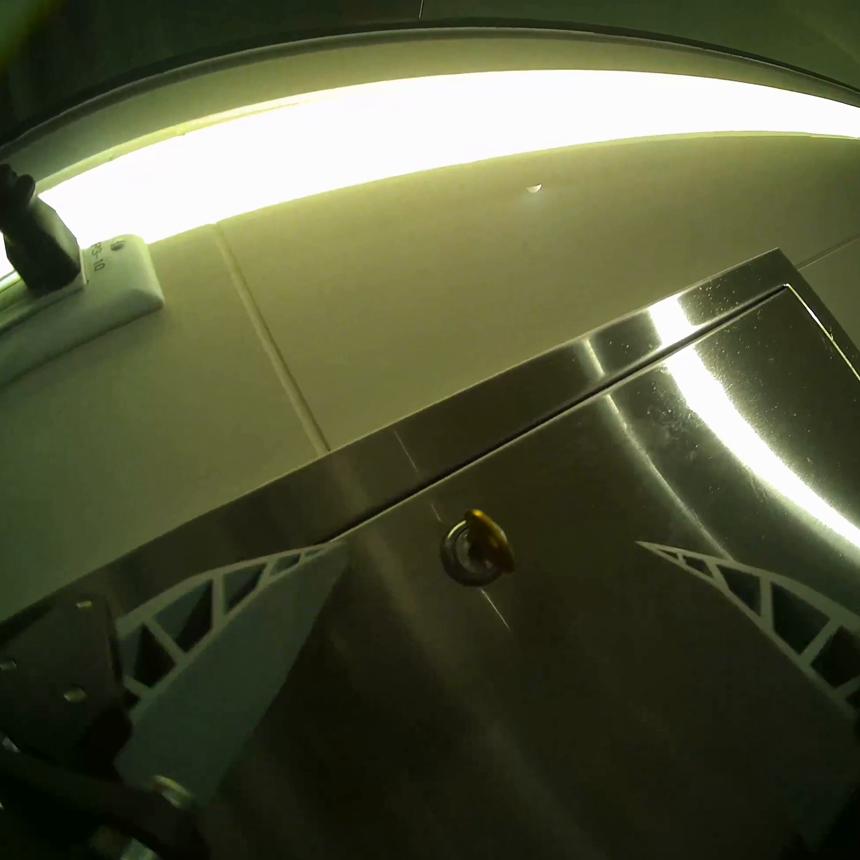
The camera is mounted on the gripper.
The width of the round lock located at column 468, row 558 is 2 cm.
From the lens, the round lock located at column 468, row 558 is about 14 cm away.
